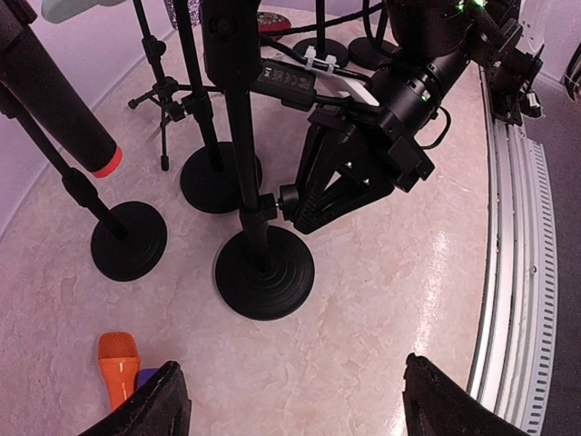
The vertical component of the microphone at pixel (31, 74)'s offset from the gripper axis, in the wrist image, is 10.6 cm up.
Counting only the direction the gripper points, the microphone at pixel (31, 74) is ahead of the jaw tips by 10.0 cm.
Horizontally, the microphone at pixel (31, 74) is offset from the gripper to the left.
